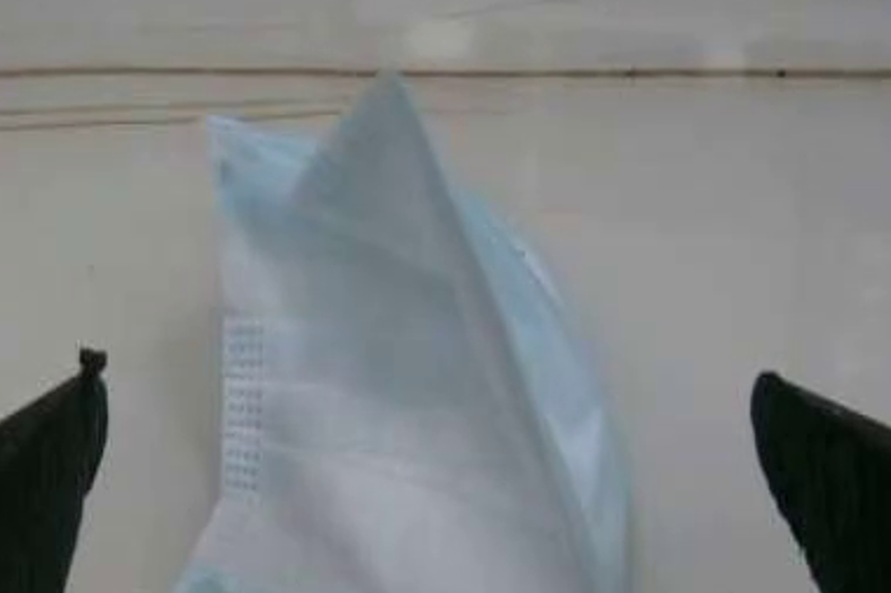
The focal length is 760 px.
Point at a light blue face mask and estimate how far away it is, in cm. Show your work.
Location: (416, 495)
Endpoints: (222, 399), (614, 435)
Size in pixels = √((614 − 222)² + (435 − 399)²) = 394 px
Real size ≈ 9.0 cm
Depth = focal length × real size / size in pixels = 760 × 9.0 / 394 = 17.4 cm
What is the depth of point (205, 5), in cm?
30.8
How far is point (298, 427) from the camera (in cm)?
17.1
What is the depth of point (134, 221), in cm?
23.0
